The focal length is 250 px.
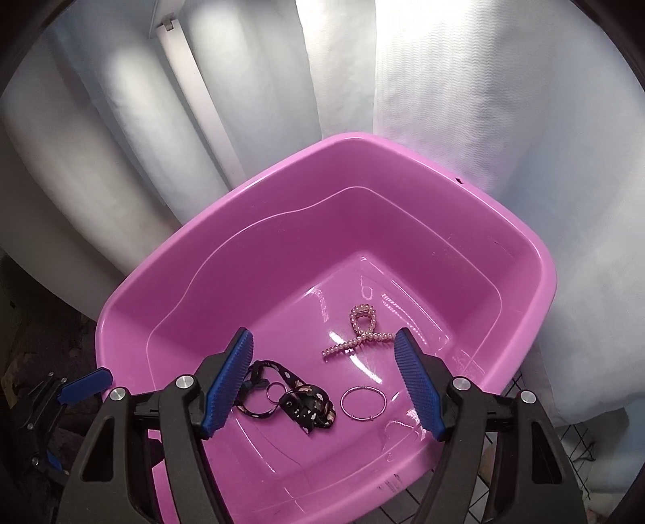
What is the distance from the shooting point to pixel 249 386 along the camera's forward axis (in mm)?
282

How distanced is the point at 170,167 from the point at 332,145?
21.3 cm

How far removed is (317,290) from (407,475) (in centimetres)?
28.5

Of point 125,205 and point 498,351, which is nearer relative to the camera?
point 498,351

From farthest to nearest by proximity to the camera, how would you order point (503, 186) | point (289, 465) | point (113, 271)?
point (113, 271) > point (289, 465) > point (503, 186)

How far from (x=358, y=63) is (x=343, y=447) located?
449 millimetres

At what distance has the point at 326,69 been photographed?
204 mm

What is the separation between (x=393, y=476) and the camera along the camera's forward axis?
0.281 feet

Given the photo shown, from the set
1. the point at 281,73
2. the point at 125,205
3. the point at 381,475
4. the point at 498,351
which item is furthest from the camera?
the point at 125,205

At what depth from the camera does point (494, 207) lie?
0.504ft

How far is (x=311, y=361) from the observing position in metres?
0.306

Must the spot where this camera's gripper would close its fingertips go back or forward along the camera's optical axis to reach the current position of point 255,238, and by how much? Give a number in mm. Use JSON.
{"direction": "forward", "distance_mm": 127}

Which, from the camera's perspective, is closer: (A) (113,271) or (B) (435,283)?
(B) (435,283)

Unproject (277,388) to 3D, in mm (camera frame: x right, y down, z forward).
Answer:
(-60, 147, 293)

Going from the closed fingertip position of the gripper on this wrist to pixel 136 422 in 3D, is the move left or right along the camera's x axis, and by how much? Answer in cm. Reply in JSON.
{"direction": "left", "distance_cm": 6.6}

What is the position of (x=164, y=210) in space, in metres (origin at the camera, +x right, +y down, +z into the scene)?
(-0.288, -0.116, 0.368)

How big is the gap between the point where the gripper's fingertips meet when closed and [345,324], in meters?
0.197

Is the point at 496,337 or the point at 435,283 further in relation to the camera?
the point at 435,283

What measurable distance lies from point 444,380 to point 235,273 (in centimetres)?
24.3

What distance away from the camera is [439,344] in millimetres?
284

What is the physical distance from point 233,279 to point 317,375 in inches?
6.14

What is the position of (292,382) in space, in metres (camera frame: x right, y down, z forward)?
(-0.039, 0.129, 0.276)

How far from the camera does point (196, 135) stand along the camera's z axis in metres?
0.285

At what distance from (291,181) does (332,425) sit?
0.915 ft

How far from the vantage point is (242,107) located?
26.5 centimetres

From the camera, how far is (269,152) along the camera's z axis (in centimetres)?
34.7

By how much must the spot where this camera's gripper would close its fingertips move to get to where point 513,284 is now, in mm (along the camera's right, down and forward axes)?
(151, -29, 27)
